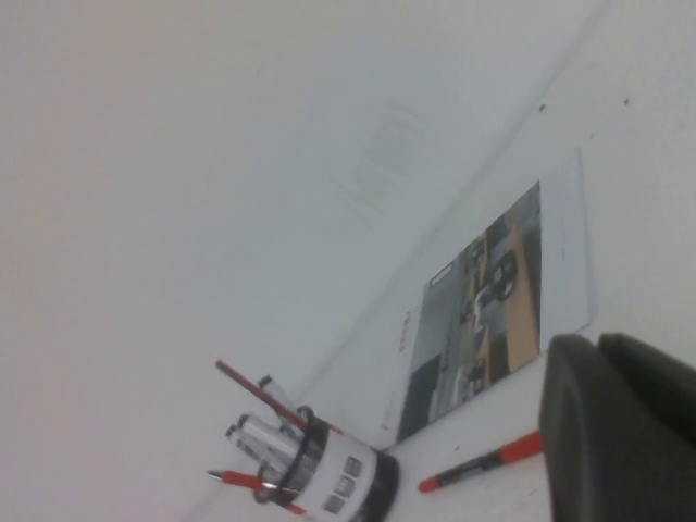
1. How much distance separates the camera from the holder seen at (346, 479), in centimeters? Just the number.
51.4
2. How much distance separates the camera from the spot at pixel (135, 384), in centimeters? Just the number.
91.5
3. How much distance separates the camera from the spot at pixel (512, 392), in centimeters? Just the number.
45.0
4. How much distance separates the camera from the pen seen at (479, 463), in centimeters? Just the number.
43.7
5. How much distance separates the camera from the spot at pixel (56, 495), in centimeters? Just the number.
101.1
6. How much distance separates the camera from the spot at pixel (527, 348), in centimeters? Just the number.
46.1
